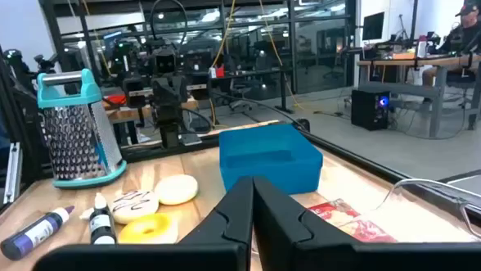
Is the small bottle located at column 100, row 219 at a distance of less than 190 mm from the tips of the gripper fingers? nope
